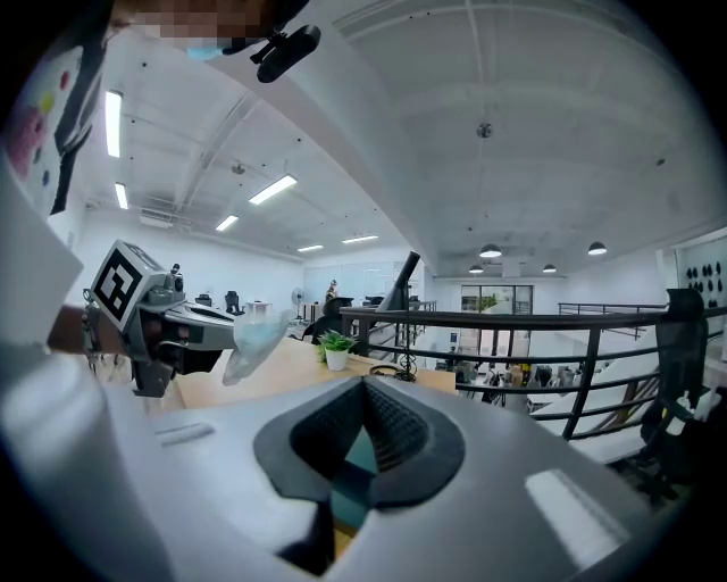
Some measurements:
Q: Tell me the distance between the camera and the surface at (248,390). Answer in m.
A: ~0.5 meters
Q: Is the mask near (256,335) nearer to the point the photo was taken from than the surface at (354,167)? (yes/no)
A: yes
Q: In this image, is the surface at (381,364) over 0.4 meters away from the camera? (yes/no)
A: yes
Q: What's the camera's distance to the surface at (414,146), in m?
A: ~2.3 meters
